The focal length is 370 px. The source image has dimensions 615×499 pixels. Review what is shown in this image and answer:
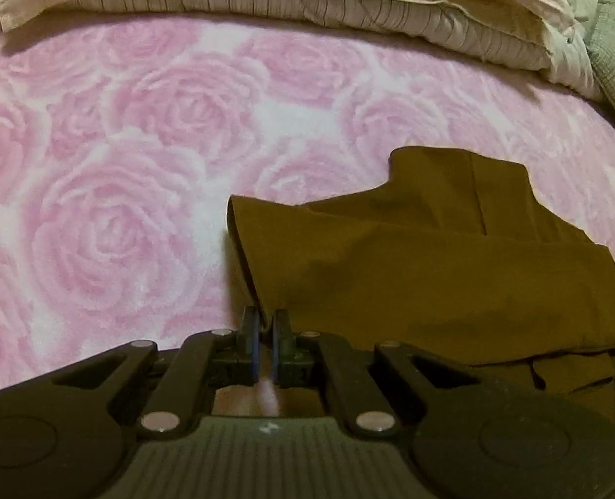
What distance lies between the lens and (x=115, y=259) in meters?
0.20

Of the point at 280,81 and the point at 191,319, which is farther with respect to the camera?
the point at 280,81

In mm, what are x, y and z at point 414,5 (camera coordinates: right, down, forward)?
(142, -301, 376)

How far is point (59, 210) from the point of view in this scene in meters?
0.20

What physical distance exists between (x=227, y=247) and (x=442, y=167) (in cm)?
18.6

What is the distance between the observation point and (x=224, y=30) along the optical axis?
12.87 inches

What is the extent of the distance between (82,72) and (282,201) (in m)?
0.22

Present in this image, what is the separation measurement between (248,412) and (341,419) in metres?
0.13

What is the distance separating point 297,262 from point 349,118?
0.549 ft

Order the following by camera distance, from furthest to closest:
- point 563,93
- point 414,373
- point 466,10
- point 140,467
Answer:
point 563,93 → point 466,10 → point 414,373 → point 140,467

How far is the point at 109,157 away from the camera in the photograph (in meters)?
0.23

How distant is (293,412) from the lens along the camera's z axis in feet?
0.59

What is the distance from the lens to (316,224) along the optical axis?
0.22 meters

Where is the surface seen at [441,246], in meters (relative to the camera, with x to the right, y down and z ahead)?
(0.094, -0.001, 0.247)

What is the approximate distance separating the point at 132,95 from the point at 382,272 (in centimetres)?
23.6

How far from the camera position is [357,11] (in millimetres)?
372

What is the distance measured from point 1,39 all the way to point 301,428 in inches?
18.01

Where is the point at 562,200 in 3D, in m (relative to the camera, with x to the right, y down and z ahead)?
(0.310, -0.054, 0.367)

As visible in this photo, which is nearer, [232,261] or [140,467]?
[140,467]

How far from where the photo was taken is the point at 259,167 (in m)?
0.26

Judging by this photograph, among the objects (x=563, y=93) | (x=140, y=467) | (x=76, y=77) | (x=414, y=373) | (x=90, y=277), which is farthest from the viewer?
(x=563, y=93)

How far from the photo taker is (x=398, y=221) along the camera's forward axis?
253 millimetres
